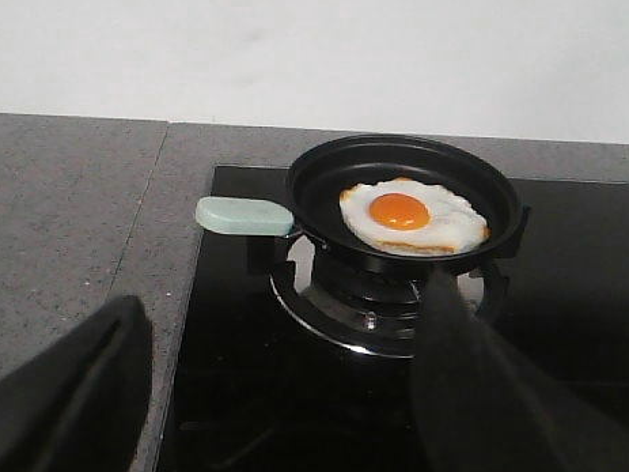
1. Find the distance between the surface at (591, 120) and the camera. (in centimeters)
about 75.2 cm
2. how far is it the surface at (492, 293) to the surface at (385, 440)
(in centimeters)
about 16.1 cm
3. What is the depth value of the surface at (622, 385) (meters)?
about 0.453 m
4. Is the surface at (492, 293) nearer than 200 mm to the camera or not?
no
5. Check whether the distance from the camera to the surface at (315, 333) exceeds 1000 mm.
no
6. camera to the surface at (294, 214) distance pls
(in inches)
about 17.4 in
